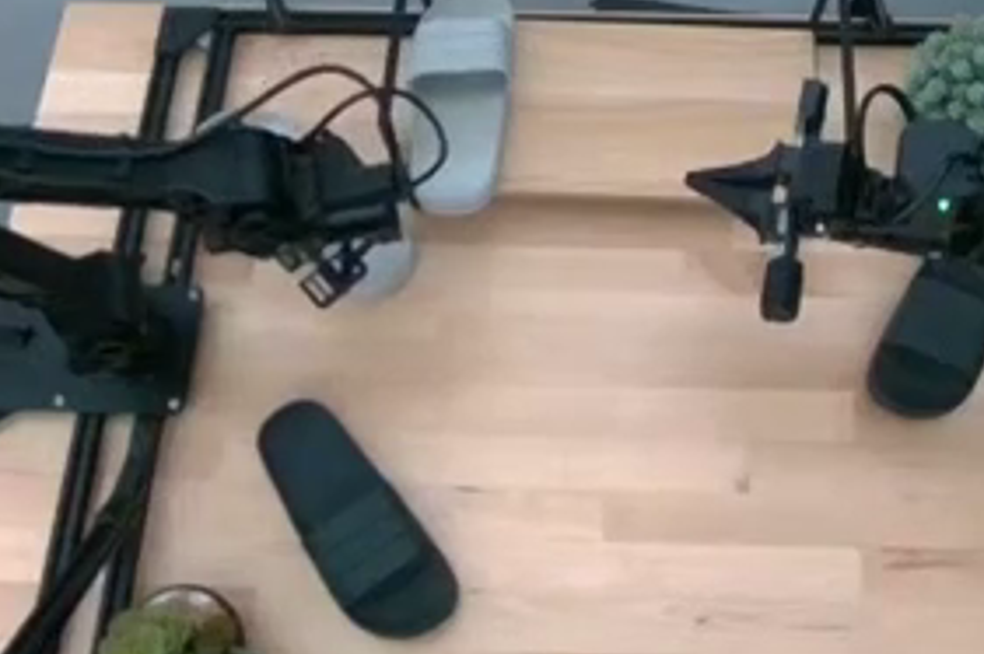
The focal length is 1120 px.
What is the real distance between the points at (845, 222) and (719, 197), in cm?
11.7
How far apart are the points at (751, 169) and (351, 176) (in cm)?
31.0
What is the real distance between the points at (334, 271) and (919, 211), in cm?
49.7
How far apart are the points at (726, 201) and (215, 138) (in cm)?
38.4
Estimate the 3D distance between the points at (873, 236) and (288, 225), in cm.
43.6
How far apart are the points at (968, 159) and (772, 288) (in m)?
0.168
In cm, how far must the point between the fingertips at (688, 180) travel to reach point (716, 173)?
2.4
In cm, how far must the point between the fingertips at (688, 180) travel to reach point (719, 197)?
3.1
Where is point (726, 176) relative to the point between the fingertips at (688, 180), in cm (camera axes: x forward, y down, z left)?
-1.2, -0.2, -2.9
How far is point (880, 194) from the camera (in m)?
0.840
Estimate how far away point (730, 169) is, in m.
0.877
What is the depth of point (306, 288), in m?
0.975
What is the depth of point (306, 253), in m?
0.978
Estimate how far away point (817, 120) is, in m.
0.861
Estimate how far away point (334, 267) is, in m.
0.977
